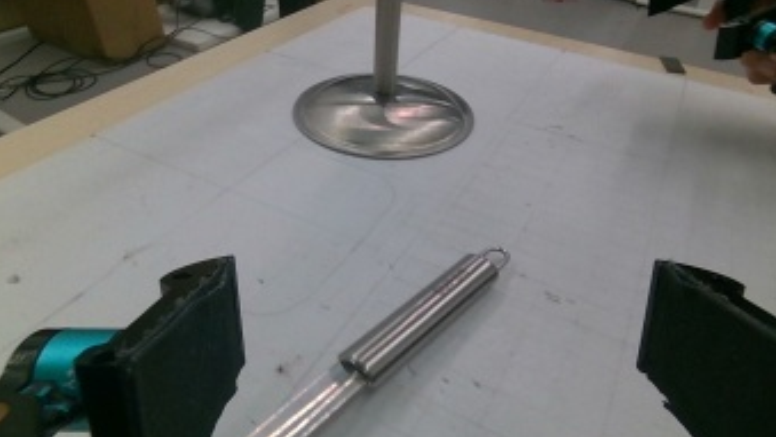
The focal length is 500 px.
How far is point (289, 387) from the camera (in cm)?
21.9
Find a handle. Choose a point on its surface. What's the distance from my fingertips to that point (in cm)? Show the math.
Where the fingertips would meet: pixel (433, 291), depth: about 11.4 cm
Handle: pixel (422, 312), depth: about 23.9 cm
Ahead = object depth - fingertip depth = 23.9 - 11.4 = 12.5 cm
Right of the fingertips: about 0.5 cm
Down from the fingertips: about 1.8 cm
Straight-line distance = sqrt(ahead^2 + right^2 + down^2) = sqrt(12.5^2 + 0.5^2 + 1.8^2) = 12.6 cm
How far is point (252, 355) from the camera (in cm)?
23.1
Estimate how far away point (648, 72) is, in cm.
51.7
